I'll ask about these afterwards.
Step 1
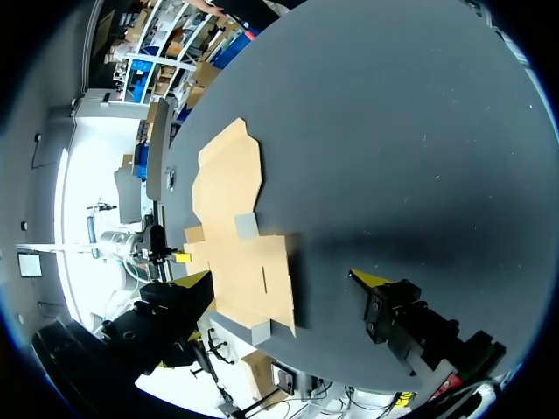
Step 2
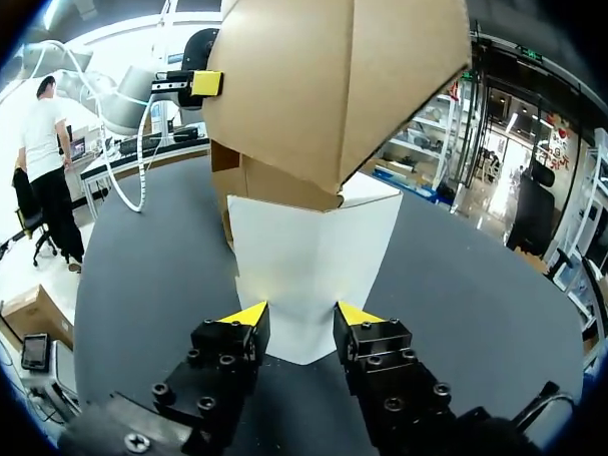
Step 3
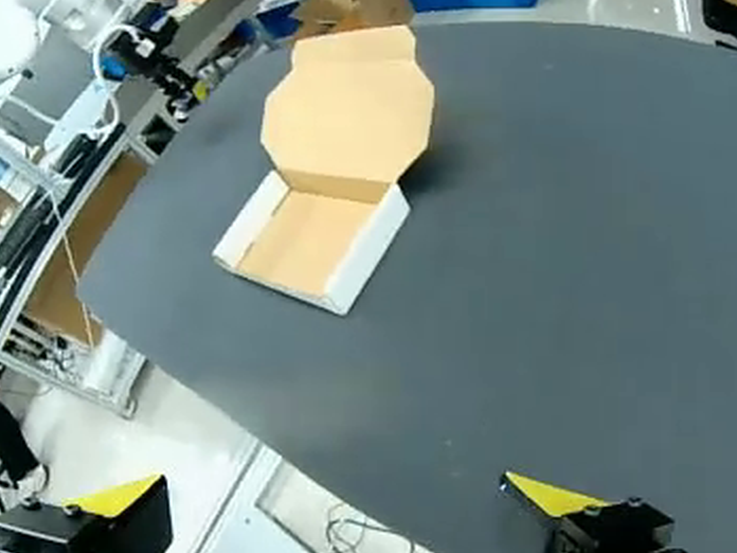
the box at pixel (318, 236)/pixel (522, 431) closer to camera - pixel (522, 431)
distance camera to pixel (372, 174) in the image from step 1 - 16.2 cm
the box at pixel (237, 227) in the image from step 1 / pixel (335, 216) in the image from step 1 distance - 13.3 cm
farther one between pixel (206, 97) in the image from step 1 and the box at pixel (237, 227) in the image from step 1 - pixel (206, 97) in the image from step 1
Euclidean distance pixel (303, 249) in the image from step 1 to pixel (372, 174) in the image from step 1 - 11.9 cm
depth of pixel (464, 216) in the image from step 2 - 213.3 cm
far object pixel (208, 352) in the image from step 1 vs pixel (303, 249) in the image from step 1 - pixel (208, 352) in the image from step 1
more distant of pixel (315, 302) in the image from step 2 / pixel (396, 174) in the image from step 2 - pixel (396, 174) in the image from step 2
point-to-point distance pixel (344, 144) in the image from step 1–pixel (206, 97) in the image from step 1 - 50.1 cm
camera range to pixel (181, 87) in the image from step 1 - 234.5 cm
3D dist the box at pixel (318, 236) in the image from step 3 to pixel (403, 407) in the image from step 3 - 24.0 cm
